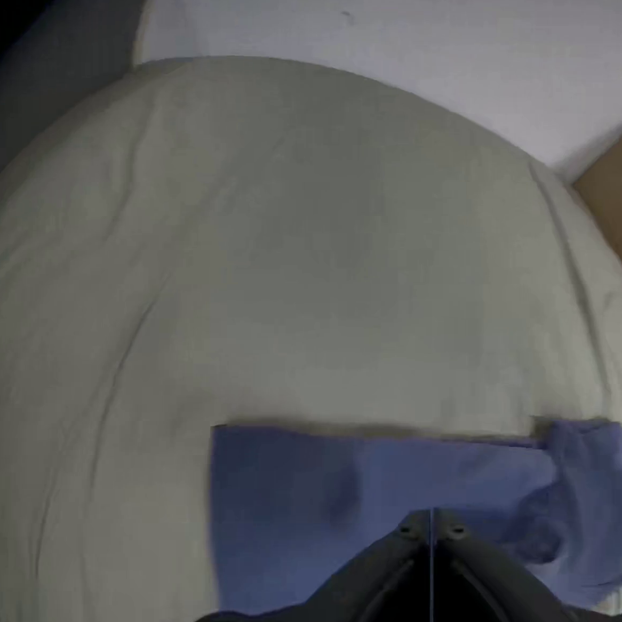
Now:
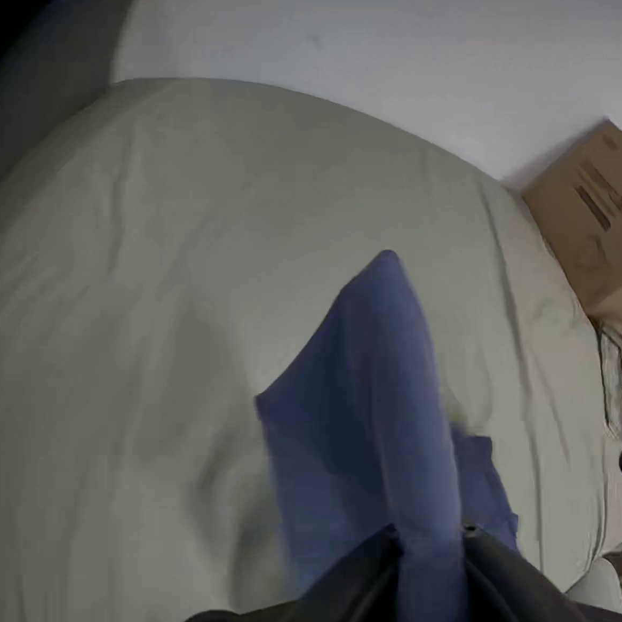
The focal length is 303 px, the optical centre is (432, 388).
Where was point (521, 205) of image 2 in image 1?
[573, 194]
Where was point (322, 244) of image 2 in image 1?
[376, 204]
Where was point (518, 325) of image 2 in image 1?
[591, 315]
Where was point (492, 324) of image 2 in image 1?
[566, 311]
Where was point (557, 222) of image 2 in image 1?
[612, 213]
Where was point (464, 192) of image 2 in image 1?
[519, 174]
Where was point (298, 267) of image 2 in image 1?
[348, 226]
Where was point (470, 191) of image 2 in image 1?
[525, 175]
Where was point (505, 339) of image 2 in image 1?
[581, 328]
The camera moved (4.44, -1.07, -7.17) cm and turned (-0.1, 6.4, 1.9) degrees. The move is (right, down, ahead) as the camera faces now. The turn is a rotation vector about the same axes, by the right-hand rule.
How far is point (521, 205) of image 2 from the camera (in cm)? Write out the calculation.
Match in image 1: (573, 194)
Lens distortion: too large to triangulate
Estimated depth: about 97.1 cm
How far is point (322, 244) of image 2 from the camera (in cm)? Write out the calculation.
Match in image 1: (376, 204)
Lens distortion: too large to triangulate
Estimated depth: about 35.9 cm
